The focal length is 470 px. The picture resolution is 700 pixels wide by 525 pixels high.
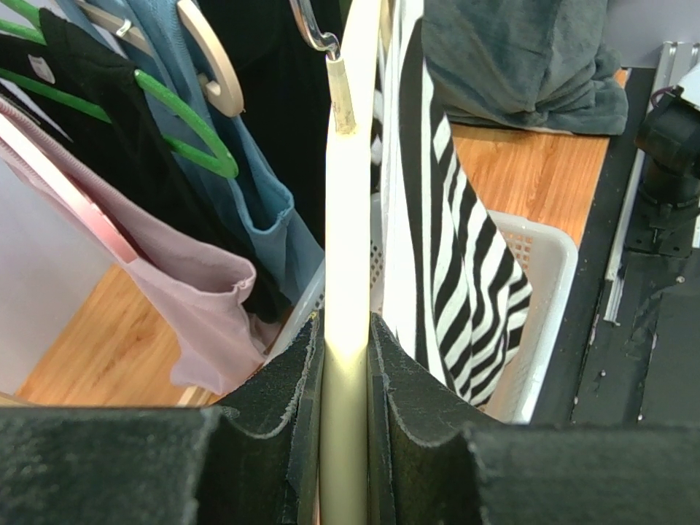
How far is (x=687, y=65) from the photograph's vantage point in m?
0.72

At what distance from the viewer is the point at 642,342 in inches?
20.60

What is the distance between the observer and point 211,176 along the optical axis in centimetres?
37.2

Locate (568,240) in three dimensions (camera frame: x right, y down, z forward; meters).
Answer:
(0.231, -0.023, 0.500)

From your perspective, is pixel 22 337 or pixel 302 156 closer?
pixel 302 156

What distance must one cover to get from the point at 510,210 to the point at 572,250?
0.19 m

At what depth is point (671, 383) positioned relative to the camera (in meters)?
0.49

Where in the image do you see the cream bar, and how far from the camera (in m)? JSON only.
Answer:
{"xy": [348, 328], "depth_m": 0.118}

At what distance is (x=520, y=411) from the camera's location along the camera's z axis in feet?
1.38

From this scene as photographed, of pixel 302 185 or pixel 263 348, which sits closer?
pixel 263 348

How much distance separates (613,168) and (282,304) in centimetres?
50.7

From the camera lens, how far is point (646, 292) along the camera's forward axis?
55.3cm

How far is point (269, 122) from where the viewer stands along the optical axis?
0.52 m

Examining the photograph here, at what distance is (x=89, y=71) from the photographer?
260mm

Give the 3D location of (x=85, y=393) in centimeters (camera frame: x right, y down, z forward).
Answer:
(-38.8, 19.2, 68.7)

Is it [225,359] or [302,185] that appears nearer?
[225,359]

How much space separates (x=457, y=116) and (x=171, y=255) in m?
0.57

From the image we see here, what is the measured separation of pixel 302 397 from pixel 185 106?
213mm
